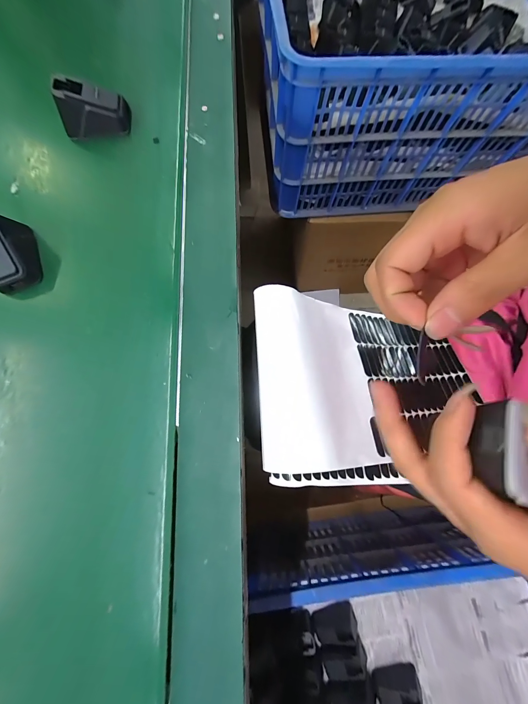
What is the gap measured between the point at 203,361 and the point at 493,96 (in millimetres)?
610

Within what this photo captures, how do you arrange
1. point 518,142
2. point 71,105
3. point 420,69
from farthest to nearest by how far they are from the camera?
point 518,142 > point 420,69 > point 71,105

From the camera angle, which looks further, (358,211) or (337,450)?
(358,211)

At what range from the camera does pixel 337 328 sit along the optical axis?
0.30m

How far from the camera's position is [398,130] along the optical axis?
480 mm

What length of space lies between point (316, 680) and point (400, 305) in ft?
1.92

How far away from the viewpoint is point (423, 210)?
146 millimetres

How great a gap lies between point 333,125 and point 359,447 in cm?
52.0

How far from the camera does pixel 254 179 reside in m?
1.07

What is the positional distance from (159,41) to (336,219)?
0.46m

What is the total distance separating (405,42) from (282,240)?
0.71 meters

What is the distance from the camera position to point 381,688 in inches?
16.80

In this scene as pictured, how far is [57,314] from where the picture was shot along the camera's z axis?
2.918ft

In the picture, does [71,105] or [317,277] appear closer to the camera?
[71,105]

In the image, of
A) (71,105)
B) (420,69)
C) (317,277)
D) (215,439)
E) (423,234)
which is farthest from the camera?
(317,277)

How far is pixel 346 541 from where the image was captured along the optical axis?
568 mm

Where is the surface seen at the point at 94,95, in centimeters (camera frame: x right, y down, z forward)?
(-17.4, -26.5, 28.9)

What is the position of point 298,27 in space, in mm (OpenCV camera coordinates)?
(60, -573, 496)

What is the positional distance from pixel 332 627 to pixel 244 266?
1078mm

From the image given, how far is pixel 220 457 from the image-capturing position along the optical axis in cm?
23.1

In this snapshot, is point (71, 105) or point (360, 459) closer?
point (360, 459)

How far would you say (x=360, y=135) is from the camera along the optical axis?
0.48 m

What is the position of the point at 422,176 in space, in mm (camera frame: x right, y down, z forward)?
(324, -360, 574)
